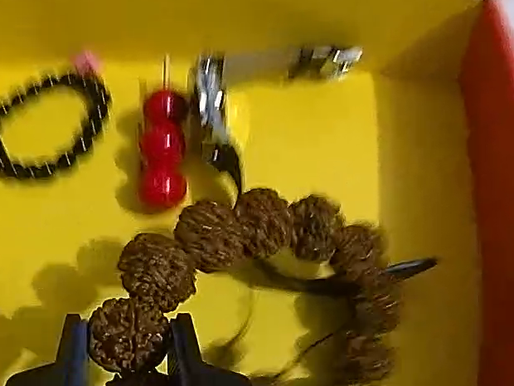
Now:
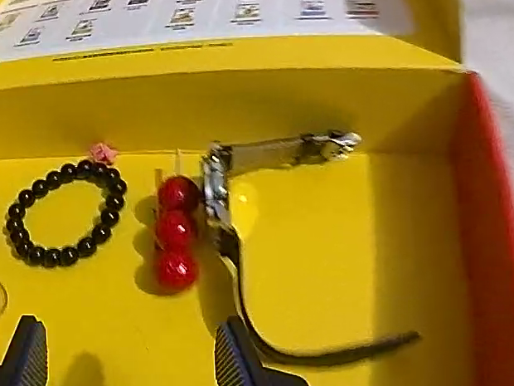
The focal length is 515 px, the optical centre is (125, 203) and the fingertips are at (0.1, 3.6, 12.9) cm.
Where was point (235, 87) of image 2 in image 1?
out of view
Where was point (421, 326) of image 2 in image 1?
[429, 258]
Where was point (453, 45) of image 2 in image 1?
out of view
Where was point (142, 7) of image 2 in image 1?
out of view
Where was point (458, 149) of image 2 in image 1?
[471, 76]
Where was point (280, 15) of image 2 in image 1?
out of view
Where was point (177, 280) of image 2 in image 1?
[163, 198]
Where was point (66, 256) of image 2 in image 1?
[45, 173]
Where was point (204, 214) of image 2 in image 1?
[194, 128]
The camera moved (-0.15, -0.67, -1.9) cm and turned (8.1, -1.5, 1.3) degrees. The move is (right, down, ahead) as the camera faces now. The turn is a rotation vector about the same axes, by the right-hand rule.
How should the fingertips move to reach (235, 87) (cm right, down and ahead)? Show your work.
Match in image 1: out of view, so can't triangulate
Depth ≈ 23.1 cm
Right of the camera ≈ 5.1 cm
Down from the camera ≈ -5.4 cm
From the fingertips = (right, down, depth) - fingertips = (5.1, -5.4, 23.1) - (0.1, 3.6, 12.9) = (5.0, -9.0, 10.2) cm
Is that point where the fingertips would close? no
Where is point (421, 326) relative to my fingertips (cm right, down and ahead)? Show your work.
Match in image 1: (429, 258)
Lens distortion: too large to triangulate
Depth ≈ 17.6 cm
Right of the camera ≈ 11.8 cm
Down from the camera ≈ 4.9 cm
From the fingertips = (right, down, depth) - fingertips = (11.8, 4.9, 17.6) - (0.1, 3.6, 12.9) = (11.7, 1.3, 4.7) cm
Is that point where the fingertips would close? no
